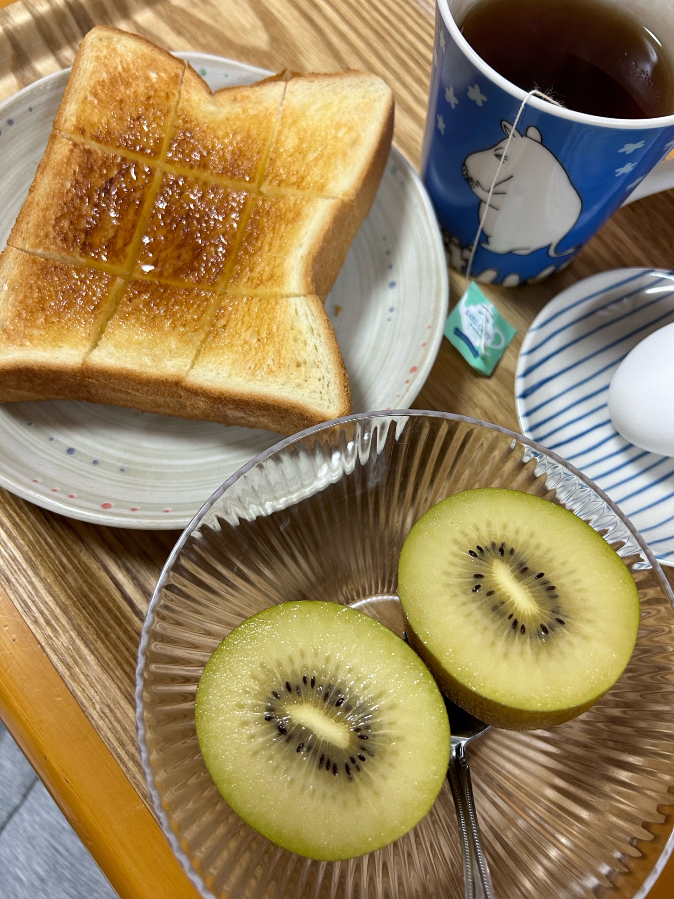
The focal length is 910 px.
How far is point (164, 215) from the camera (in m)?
0.280
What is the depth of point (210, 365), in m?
0.279
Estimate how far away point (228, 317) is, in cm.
28.2
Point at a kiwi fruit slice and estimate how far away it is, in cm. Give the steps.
Location: (321, 729)
Edge pixels: (235, 628), (408, 830)
Size in the image = √((408 - 235)² + (830 - 628)²) = 266 px
True size ≈ 6.0 cm
Distance from the camera = focal length × true size / size in the image = 910 × 6.0 / 266 = 20.5 cm
